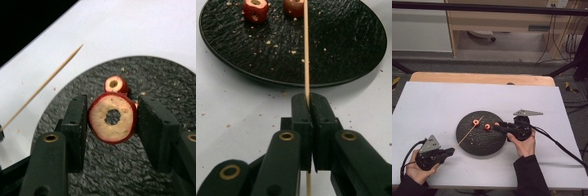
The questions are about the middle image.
measured depth of point (295,139): 6.9 cm
closer to viewer point (222,143) vs point (236,43): Point (222,143)
camera-to-point (278,91) distance: 16.7 cm
point (349,61) range from camera: 18.0 cm
